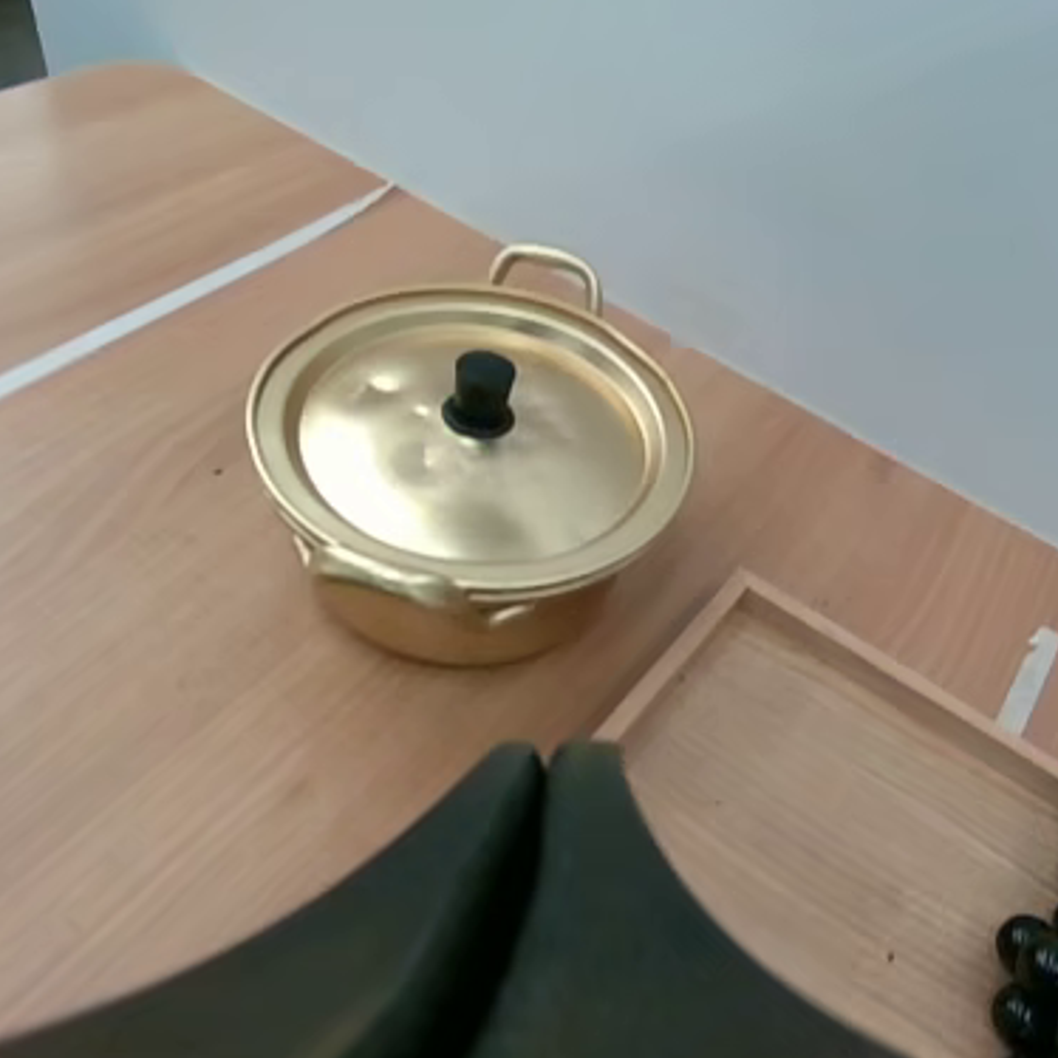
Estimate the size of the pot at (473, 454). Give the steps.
True size ≈ 16.5 cm
Edges: (401, 290), (565, 638)
Apparent size = √((565 − 401)² + (638 − 290)²) = 385 px
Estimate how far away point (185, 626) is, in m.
0.415
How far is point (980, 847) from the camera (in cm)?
41.0
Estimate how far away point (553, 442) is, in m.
0.420
